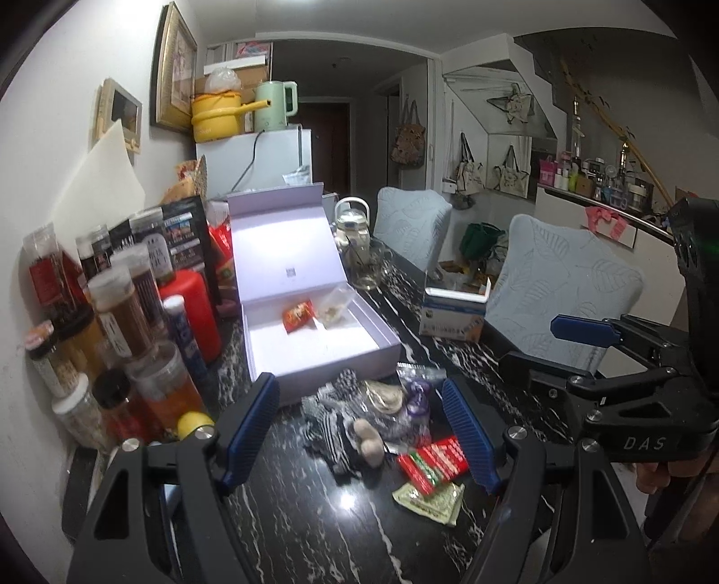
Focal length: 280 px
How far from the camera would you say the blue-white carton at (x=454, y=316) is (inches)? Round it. Depth: 19 inches.
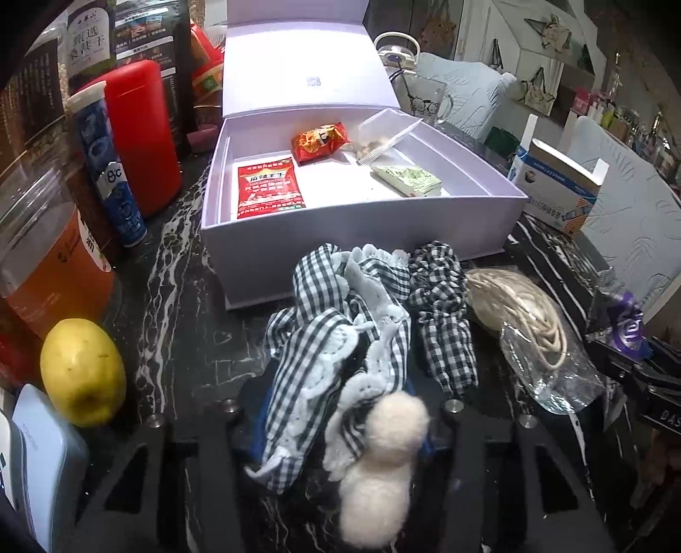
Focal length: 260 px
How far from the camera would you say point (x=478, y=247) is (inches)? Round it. Depth: 7 inches.
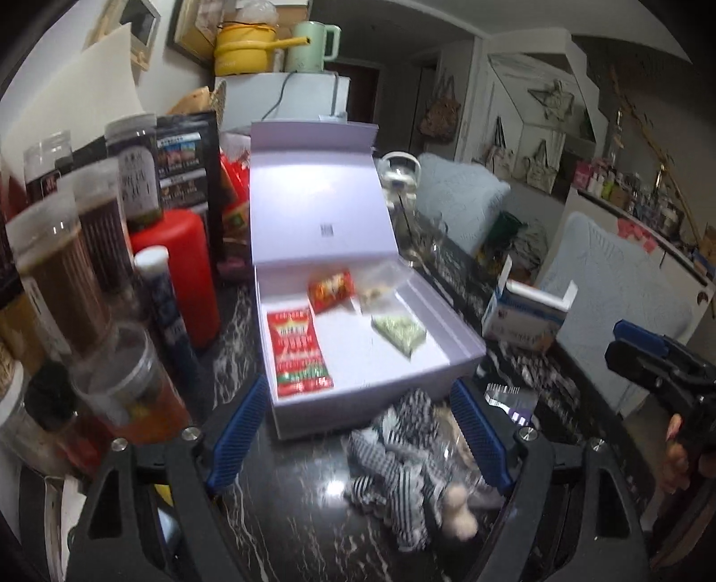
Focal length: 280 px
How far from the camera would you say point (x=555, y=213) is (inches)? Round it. Depth: 66 inches.
